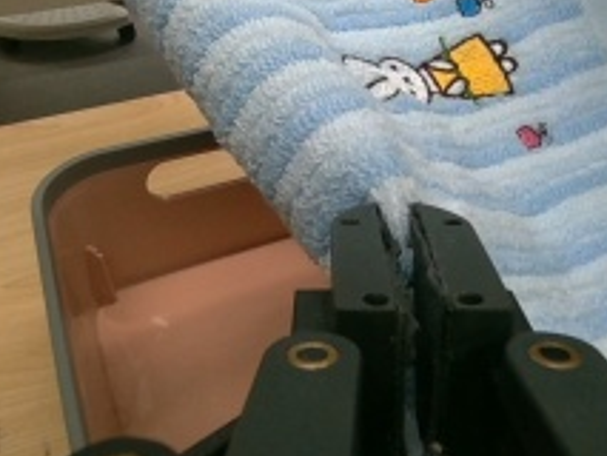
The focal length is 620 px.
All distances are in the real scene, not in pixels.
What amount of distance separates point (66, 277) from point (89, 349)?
1.39 inches

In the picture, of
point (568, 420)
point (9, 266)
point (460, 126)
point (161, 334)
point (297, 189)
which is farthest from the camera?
point (9, 266)

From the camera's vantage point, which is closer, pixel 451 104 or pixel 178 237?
pixel 451 104

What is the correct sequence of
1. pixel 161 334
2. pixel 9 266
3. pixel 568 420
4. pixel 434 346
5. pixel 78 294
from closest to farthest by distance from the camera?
pixel 568 420
pixel 434 346
pixel 78 294
pixel 161 334
pixel 9 266

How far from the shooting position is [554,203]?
0.172 metres

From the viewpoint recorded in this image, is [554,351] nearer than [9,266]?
Yes

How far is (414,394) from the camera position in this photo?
0.301ft

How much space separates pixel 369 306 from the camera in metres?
0.078

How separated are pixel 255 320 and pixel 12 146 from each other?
258 millimetres

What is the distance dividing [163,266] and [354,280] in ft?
0.961

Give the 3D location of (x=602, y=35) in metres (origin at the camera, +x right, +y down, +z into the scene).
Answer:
(0.095, -0.061, 0.190)

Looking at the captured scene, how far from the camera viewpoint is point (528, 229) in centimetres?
16.9

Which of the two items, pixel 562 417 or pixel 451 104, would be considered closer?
pixel 562 417

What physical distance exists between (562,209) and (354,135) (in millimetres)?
83

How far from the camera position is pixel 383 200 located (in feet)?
0.379

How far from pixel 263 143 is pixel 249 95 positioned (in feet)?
0.038

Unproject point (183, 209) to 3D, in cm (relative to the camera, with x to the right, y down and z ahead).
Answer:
(-6.6, -1.0, 34.8)

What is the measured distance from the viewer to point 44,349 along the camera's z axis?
1.090ft

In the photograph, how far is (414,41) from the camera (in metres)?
0.185

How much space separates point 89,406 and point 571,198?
0.177 metres

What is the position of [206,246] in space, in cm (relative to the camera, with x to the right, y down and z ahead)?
(-5.7, 1.1, 36.9)

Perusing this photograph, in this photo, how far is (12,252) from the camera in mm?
388

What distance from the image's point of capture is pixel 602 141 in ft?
0.588
